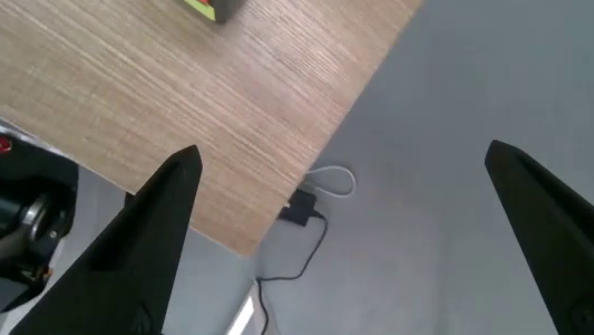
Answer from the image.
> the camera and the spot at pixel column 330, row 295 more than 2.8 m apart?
no
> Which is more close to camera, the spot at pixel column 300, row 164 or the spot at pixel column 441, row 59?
spot at pixel column 300, row 164
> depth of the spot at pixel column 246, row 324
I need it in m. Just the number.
1.167
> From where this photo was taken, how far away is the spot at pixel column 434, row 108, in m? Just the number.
1.214
